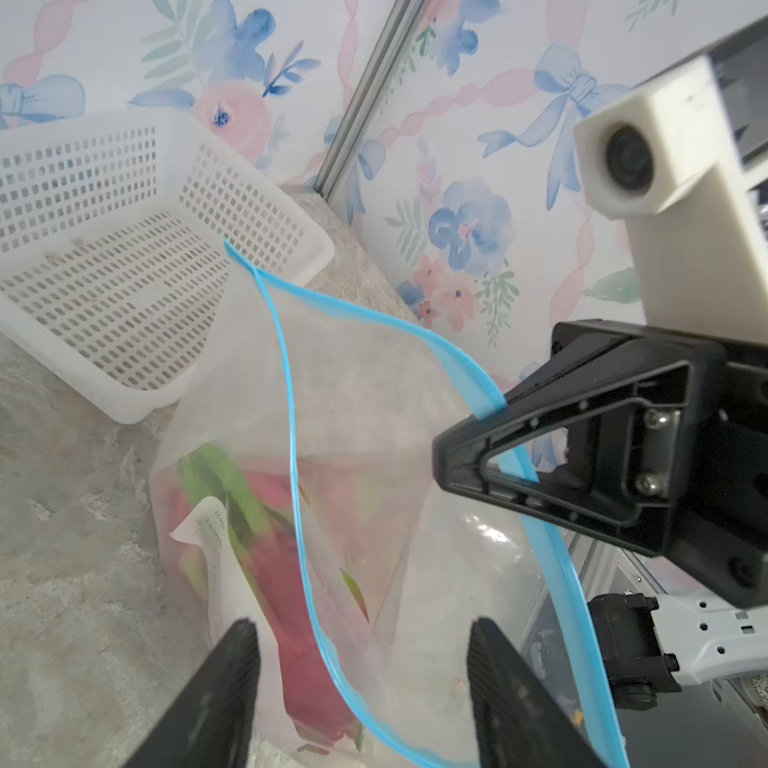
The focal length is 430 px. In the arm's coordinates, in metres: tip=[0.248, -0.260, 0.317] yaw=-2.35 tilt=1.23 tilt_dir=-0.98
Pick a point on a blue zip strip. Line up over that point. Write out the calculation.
Blue zip strip: pixel (479, 390)
Going straight down, the gripper lands at: (148, 737)
Error right in the picture ≈ 0.035 m
Error up in the picture ≈ 0.070 m
Picture right, in the arm's axes = (cos(yaw), sin(yaw)) = (cos(-2.35), sin(-2.35)) = (-0.703, -0.711)
Picture up, in the arm's axes = (-sin(yaw), cos(yaw)) = (0.711, -0.703)
Move = error right * picture right + error up * picture up = 0.035 * (-0.703, -0.711) + 0.070 * (0.711, -0.703) = (0.025, -0.074) m
Target = tip + move = (0.248, -0.260) + (0.025, -0.074) = (0.273, -0.334) m
Distance to move = sqrt(0.025^2 + (-0.074)^2) = 0.078 m
Lined up already (within 0.02 m)? 0.078 >= 0.02, so no
